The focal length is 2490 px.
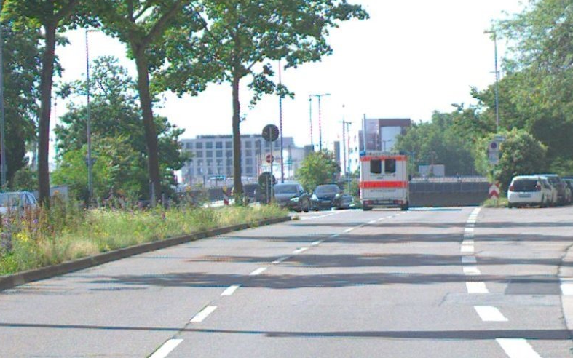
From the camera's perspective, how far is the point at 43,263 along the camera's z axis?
38285 millimetres

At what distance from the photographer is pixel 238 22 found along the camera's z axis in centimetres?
7772

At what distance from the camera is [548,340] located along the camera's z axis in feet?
77.8

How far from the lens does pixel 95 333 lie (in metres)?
25.0

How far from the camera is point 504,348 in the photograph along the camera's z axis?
22549 millimetres

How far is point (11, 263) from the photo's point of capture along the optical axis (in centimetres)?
3576

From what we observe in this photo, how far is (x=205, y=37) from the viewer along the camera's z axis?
256 ft

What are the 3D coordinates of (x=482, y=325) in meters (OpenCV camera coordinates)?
(2.04, 1.52, 26.00)

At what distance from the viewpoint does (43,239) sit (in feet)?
127

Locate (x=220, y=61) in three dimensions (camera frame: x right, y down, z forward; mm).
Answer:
(-2125, -3726, 79679)

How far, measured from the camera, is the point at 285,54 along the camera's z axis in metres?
78.2
